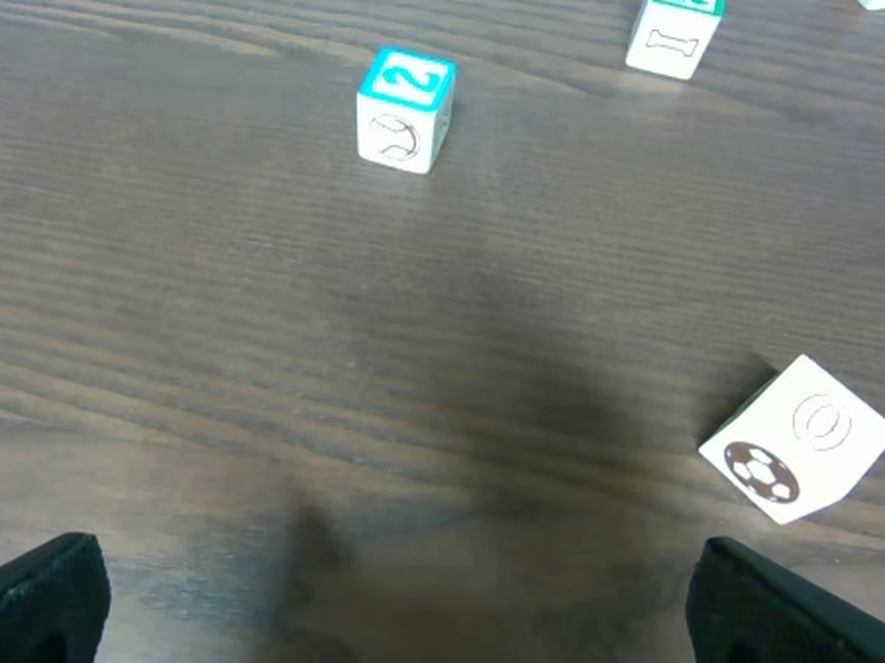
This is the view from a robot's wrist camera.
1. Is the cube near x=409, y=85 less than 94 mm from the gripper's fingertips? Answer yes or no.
no
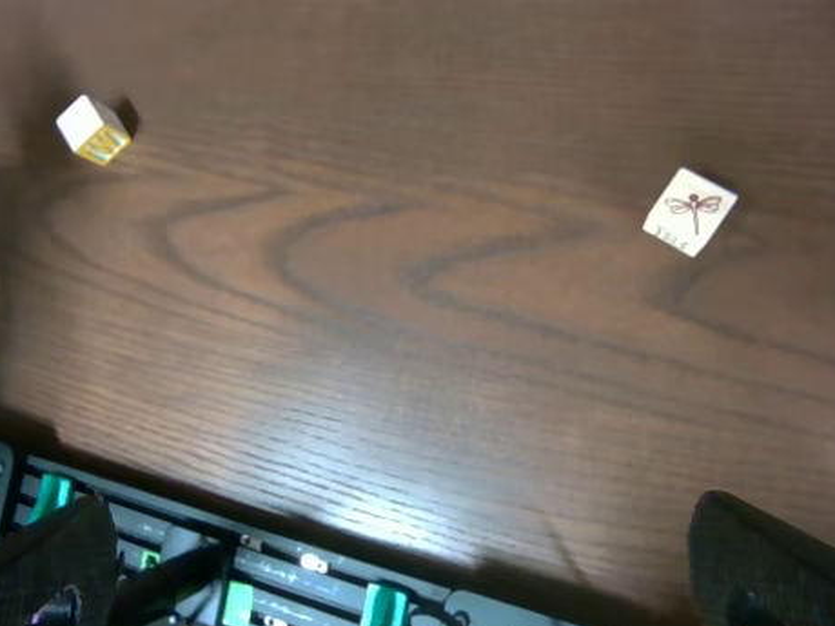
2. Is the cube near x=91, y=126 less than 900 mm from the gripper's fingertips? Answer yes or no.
yes
